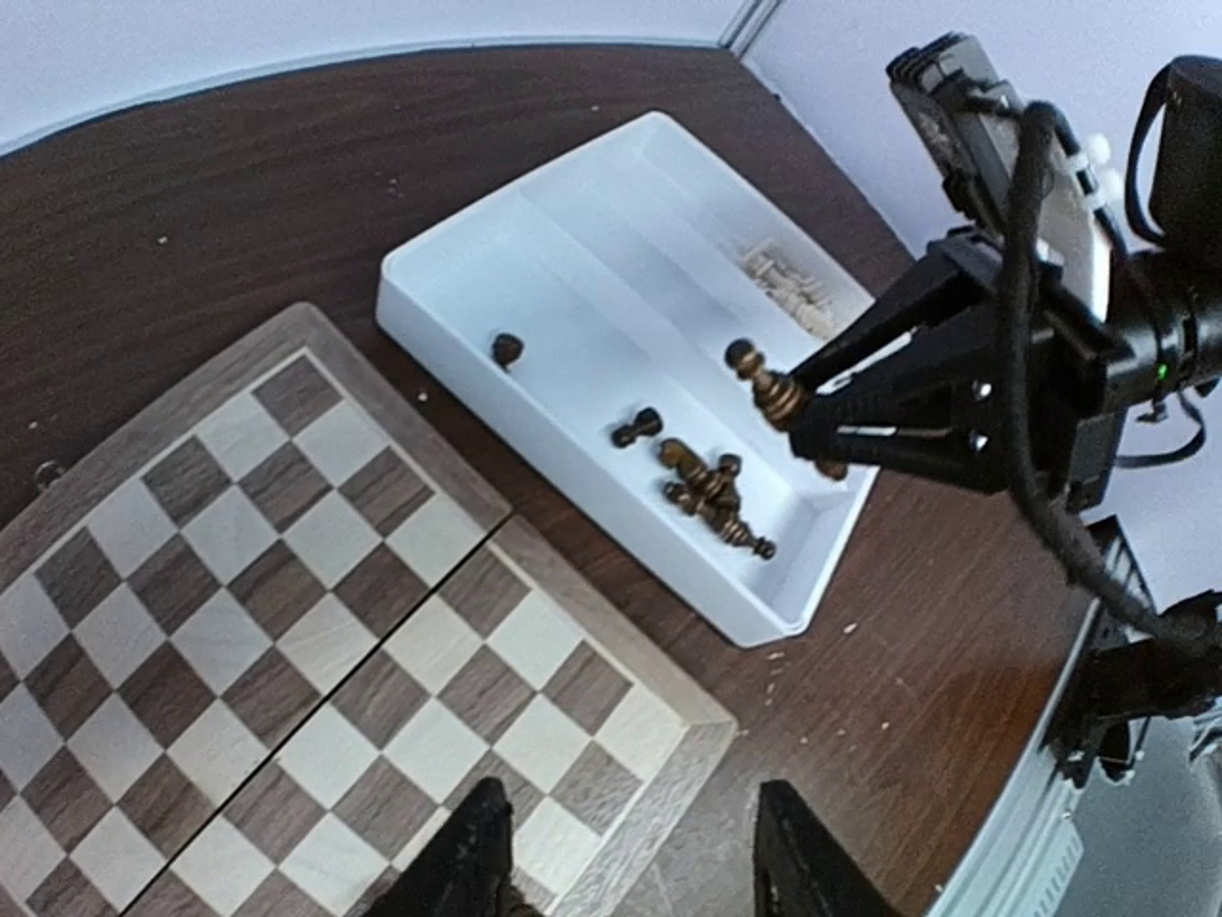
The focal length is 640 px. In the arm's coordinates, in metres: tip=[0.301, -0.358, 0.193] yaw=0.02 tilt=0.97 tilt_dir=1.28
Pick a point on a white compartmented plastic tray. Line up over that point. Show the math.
White compartmented plastic tray: pixel (604, 256)
Spot straight below the gripper: (456, 787)
Offset right in the picture ≈ 0.053 m
Offset up in the picture ≈ 0.304 m
Picture right, in the arm's axes = (cos(yaw), sin(yaw)) = (cos(0.02), sin(0.02)) = (1.000, 0.020)
Picture up, in the arm's axes = (-sin(yaw), cos(yaw)) = (-0.020, 1.000)
Move = offset right × picture right + offset up × picture up = 0.053 × (1.000, 0.020) + 0.304 × (-0.020, 1.000) = (0.047, 0.305) m
Target = tip + move = (0.301, -0.358) + (0.047, 0.305) = (0.348, -0.053) m
Length of the move = √(0.047² + 0.305²) = 0.309 m
Already lined up (within 0.02 m)? 0.309 ≥ 0.02, so no
